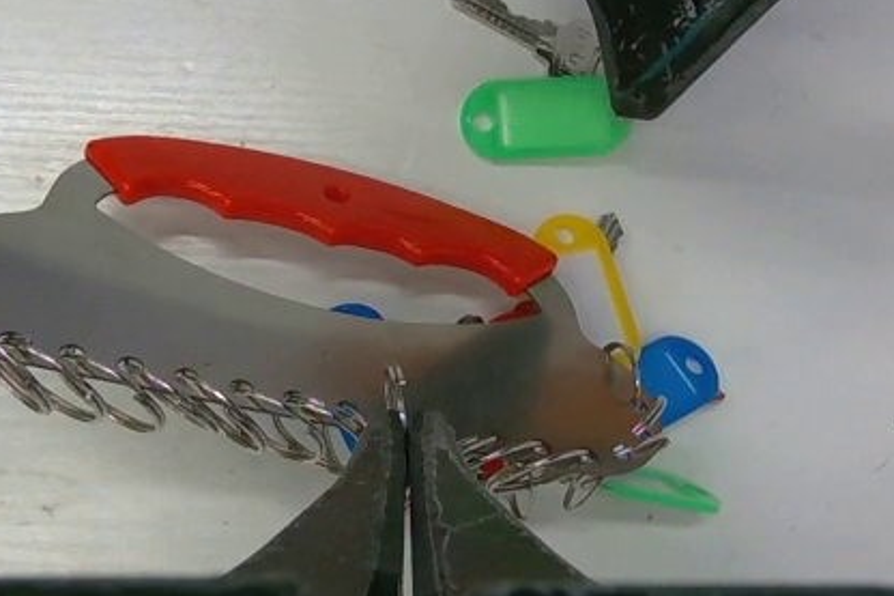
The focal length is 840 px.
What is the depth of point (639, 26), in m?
0.191
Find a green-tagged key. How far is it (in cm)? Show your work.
Location: (514, 119)
Opposite edges: (460, 124), (615, 114)
Size in the image = √((615 − 460)² + (124 − 114)²) = 155 px
Physical size ≈ 4.2 cm
Depth = focal length × physical size / size in the image = 840 × 4.2 / 155 = 22.8 cm
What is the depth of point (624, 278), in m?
0.237
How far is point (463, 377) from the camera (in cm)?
17.1
